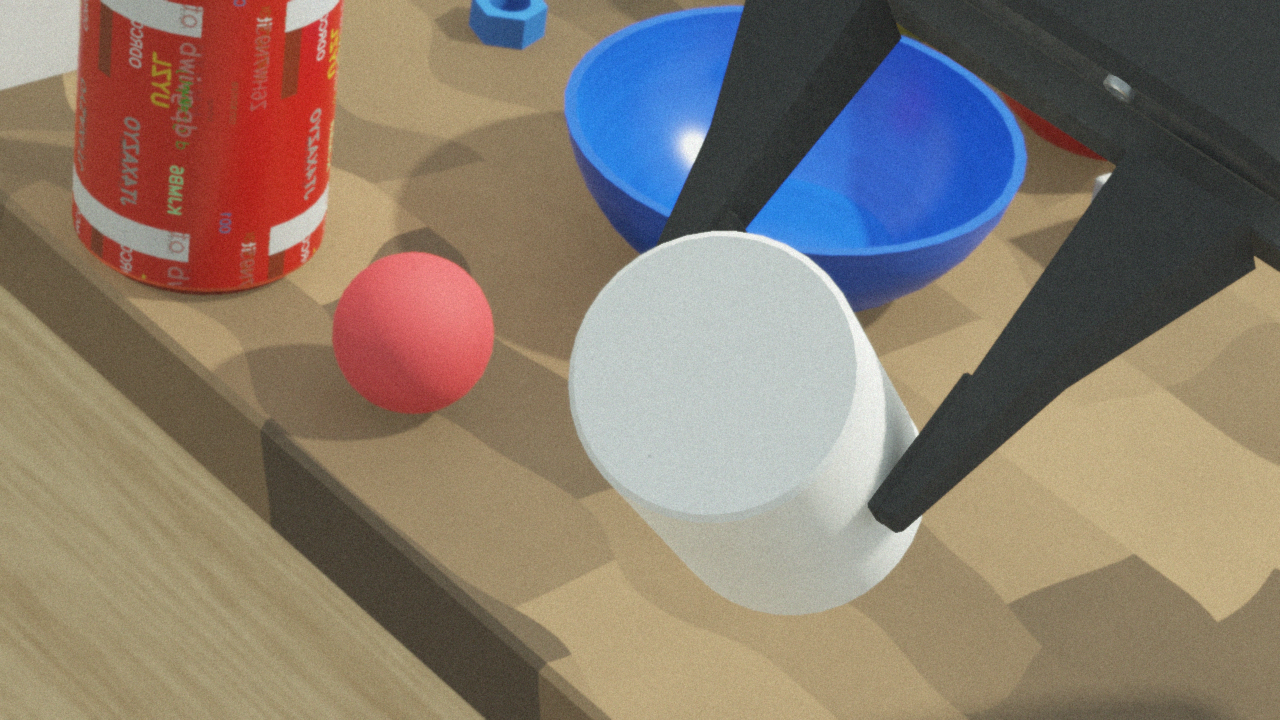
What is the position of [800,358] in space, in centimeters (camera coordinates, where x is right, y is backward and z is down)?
(2.2, -51.0, 0.0)

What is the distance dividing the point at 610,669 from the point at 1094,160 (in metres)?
0.281

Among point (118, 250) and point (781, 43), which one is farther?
point (118, 250)

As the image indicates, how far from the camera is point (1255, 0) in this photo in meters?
0.526

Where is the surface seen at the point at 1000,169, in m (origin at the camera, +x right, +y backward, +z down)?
(0.096, -0.982, -0.051)

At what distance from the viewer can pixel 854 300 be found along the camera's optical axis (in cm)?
94.4

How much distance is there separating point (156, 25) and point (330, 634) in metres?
1.157

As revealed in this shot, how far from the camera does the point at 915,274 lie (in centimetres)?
94.2

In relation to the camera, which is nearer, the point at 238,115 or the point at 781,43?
the point at 781,43

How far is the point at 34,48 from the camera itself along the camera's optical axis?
1018 mm

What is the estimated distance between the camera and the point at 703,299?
1.689 feet

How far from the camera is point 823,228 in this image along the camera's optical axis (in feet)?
3.290

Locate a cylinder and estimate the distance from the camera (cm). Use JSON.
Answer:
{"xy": [743, 419], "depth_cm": 50.9}

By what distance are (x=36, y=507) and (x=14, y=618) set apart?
99 mm

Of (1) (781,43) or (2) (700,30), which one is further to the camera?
(2) (700,30)

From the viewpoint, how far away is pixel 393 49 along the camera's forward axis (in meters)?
1.061

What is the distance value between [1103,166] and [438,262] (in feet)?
0.781

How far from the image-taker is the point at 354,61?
3.453ft
